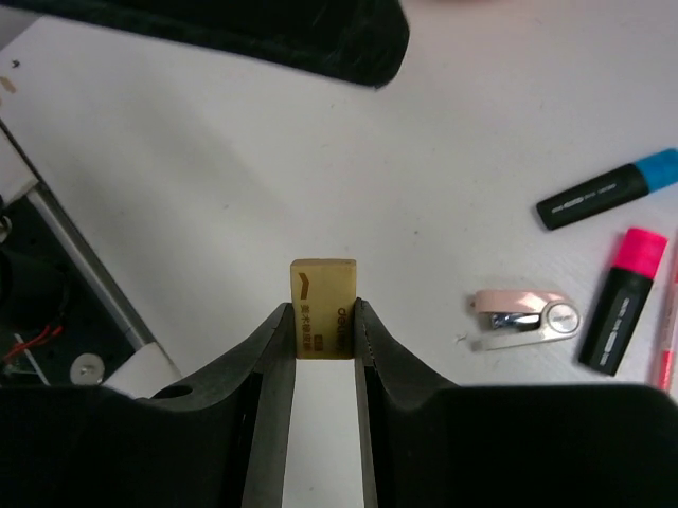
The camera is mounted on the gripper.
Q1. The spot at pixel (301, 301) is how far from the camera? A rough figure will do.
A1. Approximately 14 cm

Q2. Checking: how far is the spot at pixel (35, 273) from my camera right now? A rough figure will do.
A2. Approximately 33 cm

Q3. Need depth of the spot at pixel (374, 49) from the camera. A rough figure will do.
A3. Approximately 8 cm

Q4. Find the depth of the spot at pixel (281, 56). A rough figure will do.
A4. Approximately 8 cm

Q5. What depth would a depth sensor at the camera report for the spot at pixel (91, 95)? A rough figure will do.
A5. Approximately 42 cm

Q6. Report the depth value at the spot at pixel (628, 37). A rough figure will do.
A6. Approximately 34 cm

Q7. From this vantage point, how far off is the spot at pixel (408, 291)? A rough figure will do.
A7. Approximately 32 cm

